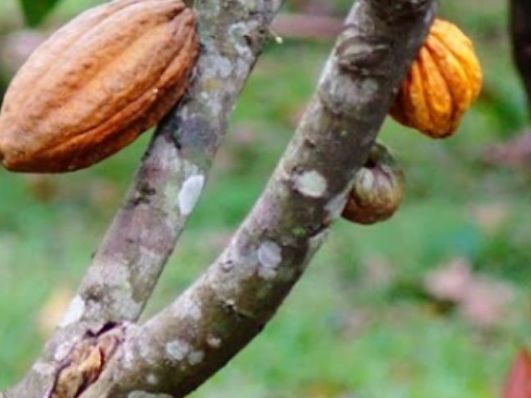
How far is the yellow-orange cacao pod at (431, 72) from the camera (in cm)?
272.2
